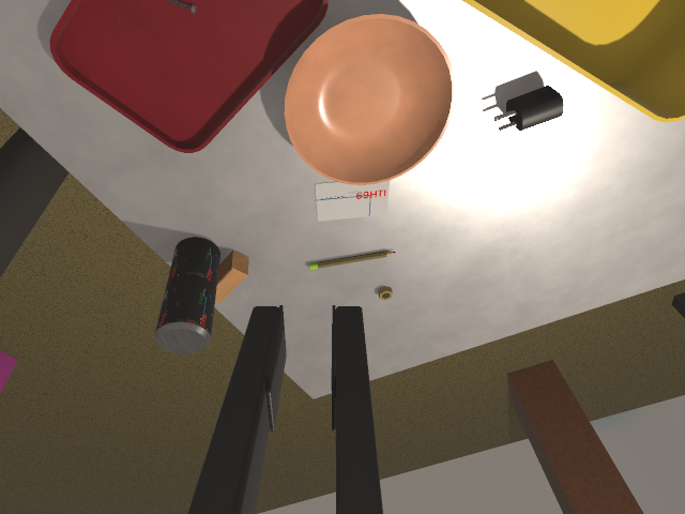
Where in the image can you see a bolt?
[184, 5]

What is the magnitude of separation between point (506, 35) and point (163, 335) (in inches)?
16.89

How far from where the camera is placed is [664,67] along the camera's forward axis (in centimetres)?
38.3

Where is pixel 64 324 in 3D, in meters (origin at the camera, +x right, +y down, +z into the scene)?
(-1.356, 0.332, 1.926)

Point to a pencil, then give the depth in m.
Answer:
(349, 259), 0.527 m

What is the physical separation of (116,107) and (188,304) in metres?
0.19

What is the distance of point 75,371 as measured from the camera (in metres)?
2.20

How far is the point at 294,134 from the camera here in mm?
370

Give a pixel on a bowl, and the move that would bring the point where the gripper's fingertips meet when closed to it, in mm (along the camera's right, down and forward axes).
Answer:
[369,100], offset (39, -180, 235)

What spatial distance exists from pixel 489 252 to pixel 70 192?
150.9 centimetres

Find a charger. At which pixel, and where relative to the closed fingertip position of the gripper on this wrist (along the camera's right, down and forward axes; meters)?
[532, 108], offset (0.196, -0.171, 0.233)

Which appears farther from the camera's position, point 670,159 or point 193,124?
point 670,159

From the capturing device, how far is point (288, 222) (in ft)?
1.57

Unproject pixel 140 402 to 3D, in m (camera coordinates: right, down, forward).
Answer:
(-1.289, 0.926, 2.519)

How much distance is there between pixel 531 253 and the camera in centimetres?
58.0

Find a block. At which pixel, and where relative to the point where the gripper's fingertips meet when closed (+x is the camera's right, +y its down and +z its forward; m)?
(231,274), offset (-0.121, -0.006, 0.329)

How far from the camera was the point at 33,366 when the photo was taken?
2.12m

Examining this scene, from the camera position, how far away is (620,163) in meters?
0.49

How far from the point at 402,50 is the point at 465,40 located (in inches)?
2.40

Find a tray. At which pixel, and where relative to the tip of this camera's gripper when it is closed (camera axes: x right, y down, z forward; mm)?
(180, 58), offset (-125, -196, 187)

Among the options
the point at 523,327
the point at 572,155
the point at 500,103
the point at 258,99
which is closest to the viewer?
the point at 258,99

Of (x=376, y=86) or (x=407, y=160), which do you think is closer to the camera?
(x=376, y=86)

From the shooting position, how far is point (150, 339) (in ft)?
6.88
